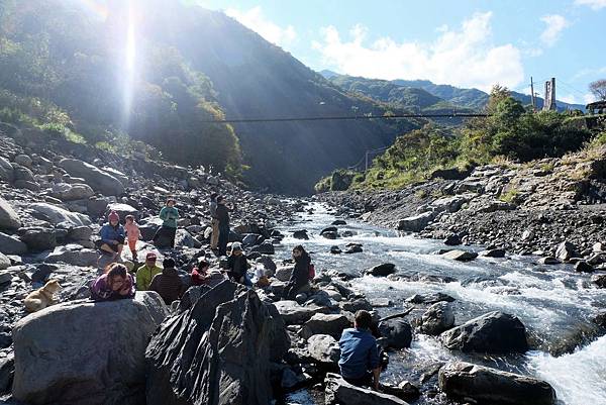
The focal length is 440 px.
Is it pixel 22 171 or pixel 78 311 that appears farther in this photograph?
pixel 22 171

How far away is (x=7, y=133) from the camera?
888 inches

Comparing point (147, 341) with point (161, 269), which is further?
point (161, 269)

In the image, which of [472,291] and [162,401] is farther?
[472,291]

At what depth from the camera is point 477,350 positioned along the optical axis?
907 cm

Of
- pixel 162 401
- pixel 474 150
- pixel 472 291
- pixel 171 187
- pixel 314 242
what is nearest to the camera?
pixel 162 401

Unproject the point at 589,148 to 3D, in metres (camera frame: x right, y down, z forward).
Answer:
(20.35, -3.80, 31.28)

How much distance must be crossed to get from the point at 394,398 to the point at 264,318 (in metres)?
2.16

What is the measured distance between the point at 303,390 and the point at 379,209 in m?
33.4

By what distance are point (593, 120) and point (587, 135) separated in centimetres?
444

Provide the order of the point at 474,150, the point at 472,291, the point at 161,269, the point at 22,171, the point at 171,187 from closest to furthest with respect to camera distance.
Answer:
1. the point at 161,269
2. the point at 472,291
3. the point at 22,171
4. the point at 171,187
5. the point at 474,150

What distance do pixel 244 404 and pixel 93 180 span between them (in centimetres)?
1903

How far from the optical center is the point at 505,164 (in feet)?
121

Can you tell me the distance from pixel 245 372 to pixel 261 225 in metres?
20.1

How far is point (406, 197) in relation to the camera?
40.8 metres

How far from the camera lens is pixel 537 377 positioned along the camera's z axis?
8.10 meters

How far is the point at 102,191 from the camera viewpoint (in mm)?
21016

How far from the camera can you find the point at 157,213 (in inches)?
822

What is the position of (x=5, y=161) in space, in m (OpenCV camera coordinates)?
(-11.96, -1.67, 17.70)

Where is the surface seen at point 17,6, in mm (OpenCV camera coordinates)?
(-28256, -19404, 43594)

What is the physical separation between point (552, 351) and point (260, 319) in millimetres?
6725

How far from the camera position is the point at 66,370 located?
5543mm

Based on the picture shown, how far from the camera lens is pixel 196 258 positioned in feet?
49.2
